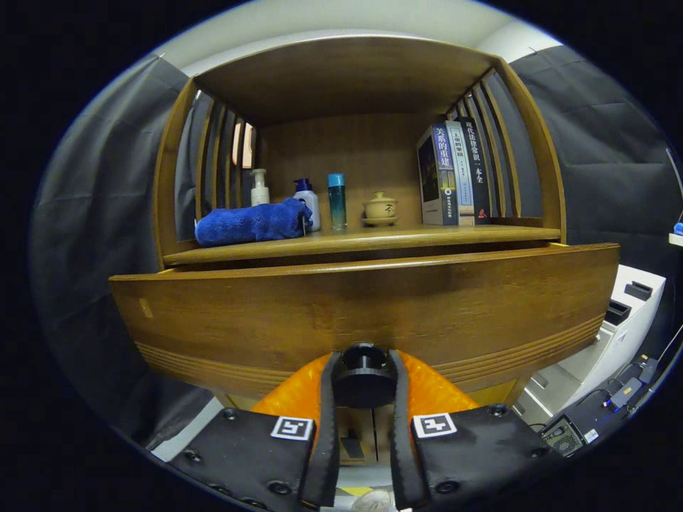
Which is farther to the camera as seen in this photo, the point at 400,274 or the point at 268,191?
the point at 268,191

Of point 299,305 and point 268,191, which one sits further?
point 268,191

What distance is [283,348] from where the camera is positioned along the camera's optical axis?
16.0 cm

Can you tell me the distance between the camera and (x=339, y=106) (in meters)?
0.476

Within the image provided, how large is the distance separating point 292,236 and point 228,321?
0.187 metres

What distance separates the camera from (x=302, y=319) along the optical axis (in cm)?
15.4

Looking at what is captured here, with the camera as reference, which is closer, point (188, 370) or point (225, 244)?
point (188, 370)

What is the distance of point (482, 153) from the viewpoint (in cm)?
36.1

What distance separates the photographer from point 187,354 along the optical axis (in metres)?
0.174

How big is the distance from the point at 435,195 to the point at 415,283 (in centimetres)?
36.1

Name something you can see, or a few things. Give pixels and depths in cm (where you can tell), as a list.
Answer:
- blue towel (252, 222): 30.6 cm
- white cabinet (632, 330)
- blue-capped white bottle (306, 200)
- white pump bottle (260, 188): 50.1 cm
- small clay teapot (380, 208): 48.7 cm
- countertop (401, 238): 22.4 cm

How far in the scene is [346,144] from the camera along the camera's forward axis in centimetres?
54.2

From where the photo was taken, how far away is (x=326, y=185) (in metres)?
0.565

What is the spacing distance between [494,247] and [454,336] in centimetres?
14.7

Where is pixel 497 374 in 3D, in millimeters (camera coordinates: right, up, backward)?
(136, -121, -146)

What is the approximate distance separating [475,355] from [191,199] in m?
0.501

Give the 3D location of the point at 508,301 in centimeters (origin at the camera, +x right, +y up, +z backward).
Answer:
(12.7, -3.9, -14.2)

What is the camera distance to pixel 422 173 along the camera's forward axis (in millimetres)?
511
